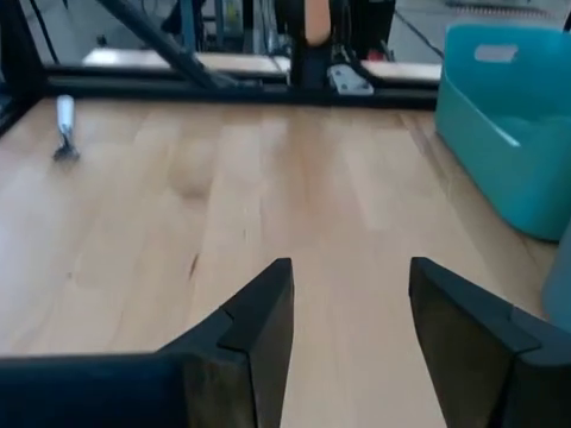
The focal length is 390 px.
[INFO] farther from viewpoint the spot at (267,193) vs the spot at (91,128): The spot at (91,128)
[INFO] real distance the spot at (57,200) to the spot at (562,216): 43.3cm
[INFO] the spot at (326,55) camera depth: 49.0cm
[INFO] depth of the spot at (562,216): 30.8cm
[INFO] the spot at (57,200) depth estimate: 35.2cm
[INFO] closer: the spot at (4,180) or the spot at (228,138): The spot at (4,180)
